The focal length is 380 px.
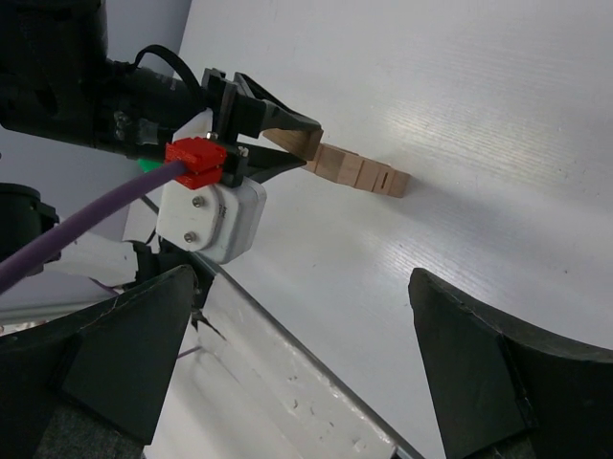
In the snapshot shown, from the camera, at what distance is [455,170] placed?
0.399 m

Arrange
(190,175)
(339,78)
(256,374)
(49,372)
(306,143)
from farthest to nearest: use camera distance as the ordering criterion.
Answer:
(256,374) → (339,78) → (306,143) → (190,175) → (49,372)

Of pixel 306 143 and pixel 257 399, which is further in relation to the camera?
pixel 257 399

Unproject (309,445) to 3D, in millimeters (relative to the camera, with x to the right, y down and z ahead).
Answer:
(-6, 303, 519)

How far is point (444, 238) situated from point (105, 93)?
334mm

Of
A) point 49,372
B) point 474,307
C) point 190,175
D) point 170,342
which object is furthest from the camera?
point 190,175

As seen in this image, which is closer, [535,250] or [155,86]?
[155,86]

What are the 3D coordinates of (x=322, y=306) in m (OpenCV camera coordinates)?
(0.011, 0.107, 0.513)

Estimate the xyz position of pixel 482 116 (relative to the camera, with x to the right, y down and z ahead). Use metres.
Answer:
(0.171, -0.114, 0.382)

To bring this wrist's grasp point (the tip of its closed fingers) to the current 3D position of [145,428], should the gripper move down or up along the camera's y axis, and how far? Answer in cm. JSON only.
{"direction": "down", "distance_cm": 4.0}

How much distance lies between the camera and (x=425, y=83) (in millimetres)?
425

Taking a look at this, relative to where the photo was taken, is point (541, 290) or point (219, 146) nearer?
point (219, 146)

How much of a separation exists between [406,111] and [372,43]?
11.0cm

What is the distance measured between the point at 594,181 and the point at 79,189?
0.934 metres

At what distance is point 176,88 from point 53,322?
17.2cm

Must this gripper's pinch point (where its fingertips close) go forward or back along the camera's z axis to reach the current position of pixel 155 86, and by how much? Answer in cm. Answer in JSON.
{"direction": "forward", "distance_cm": 7.1}

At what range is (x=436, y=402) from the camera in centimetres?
11.7

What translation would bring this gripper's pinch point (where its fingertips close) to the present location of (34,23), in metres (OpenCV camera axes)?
(-0.113, -0.105, 0.008)

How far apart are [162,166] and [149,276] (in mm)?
582

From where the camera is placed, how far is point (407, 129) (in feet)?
1.437

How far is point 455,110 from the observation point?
401 mm

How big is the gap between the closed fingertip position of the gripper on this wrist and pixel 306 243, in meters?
0.390

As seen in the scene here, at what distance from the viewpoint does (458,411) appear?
0.098 metres

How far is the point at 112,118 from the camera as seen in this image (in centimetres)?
21.6

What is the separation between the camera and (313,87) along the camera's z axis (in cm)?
54.1

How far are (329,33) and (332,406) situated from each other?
1.664ft

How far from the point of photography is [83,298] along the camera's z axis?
35.45 inches
